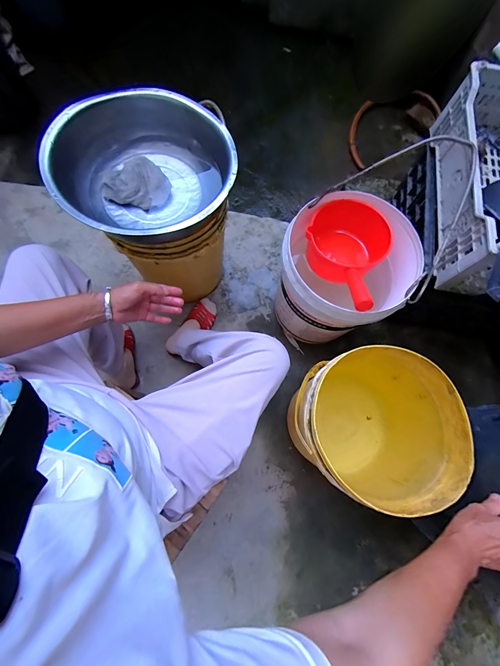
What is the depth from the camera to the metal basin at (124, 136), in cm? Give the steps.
Opposite edges: (37, 161), (238, 161)
True size across the line of sight ≈ 42.6 cm
Size in pixels = 238 - 37 = 201 px
Focal length ≈ 280 px
Depth = focal length × true size / size in pixels = 280 × 42.6 / 201 = 59.3 cm
